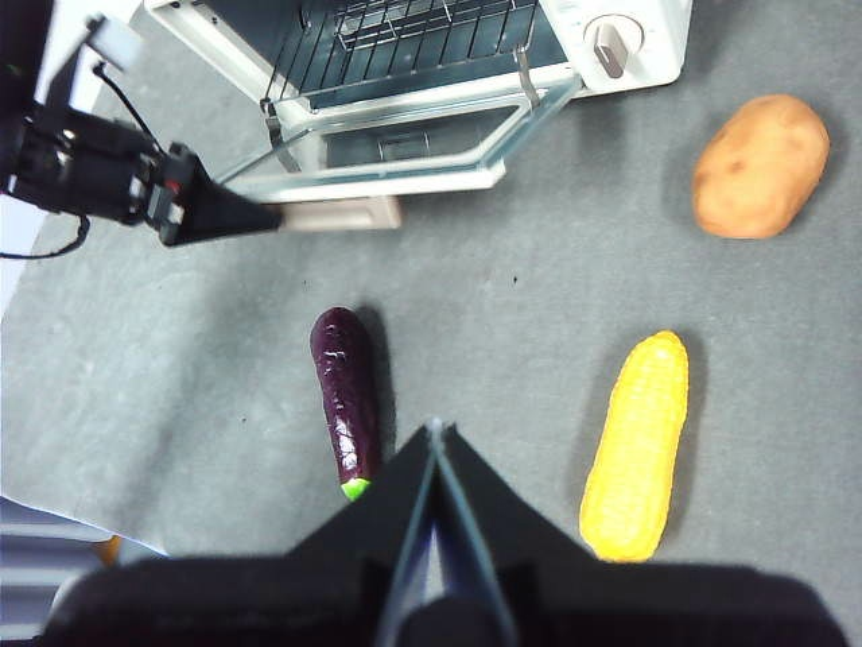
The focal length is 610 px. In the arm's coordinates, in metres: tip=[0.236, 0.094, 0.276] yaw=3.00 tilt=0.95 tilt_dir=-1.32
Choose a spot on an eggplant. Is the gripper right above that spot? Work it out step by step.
Eggplant: at (346, 391)
Spot straight below the gripper: (648, 556)
Error right in the picture ≈ -0.202 m
Error up in the picture ≈ 0.125 m
Picture right, in the arm's axes = (cos(yaw), sin(yaw)) = (cos(3.00), sin(3.00)) = (-0.990, 0.141)
Picture up, in the arm's axes = (-sin(yaw), cos(yaw)) = (-0.141, -0.990)
Move = error right · picture right + error up · picture up = -0.202 · (-0.990, 0.141) + 0.125 · (-0.141, -0.990) = (0.182, -0.152) m
New position = tip + move = (0.236, 0.094) + (0.182, -0.152) = (0.418, -0.058) m
Distance to move = √(0.182² + (-0.152)²) = 0.237 m
Lined up (within 0.02 m)? 0.237 ≥ 0.02, so no
